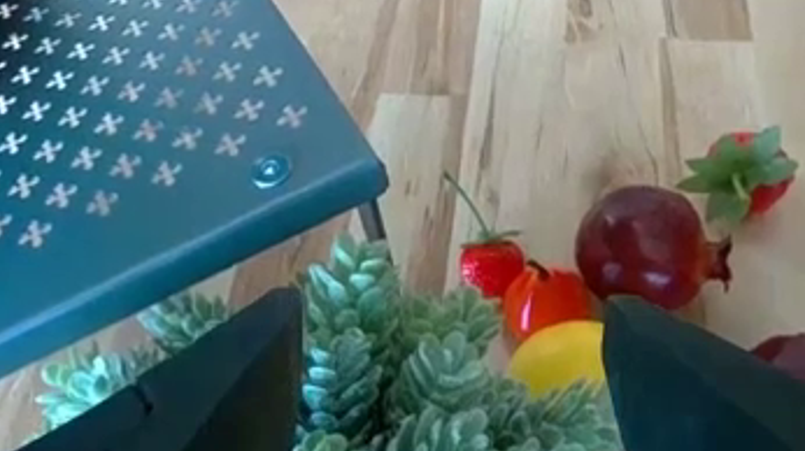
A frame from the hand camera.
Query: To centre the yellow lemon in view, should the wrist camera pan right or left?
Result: right
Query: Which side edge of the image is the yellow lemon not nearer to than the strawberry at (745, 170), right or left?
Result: right
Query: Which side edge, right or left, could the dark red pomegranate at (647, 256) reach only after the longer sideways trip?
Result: left
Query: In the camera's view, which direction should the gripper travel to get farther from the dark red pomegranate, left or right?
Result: left
